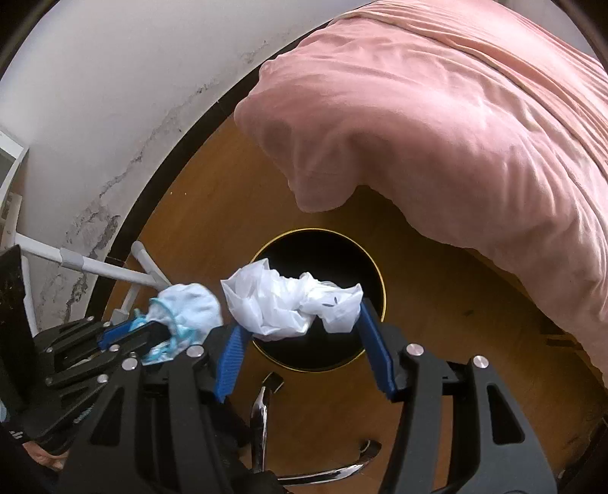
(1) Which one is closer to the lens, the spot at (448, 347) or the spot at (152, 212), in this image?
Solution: The spot at (448, 347)
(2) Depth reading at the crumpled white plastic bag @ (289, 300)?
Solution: About 0.097 metres
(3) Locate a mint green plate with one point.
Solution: Not in this picture
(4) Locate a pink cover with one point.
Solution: (456, 133)
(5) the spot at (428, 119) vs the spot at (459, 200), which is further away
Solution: The spot at (459, 200)
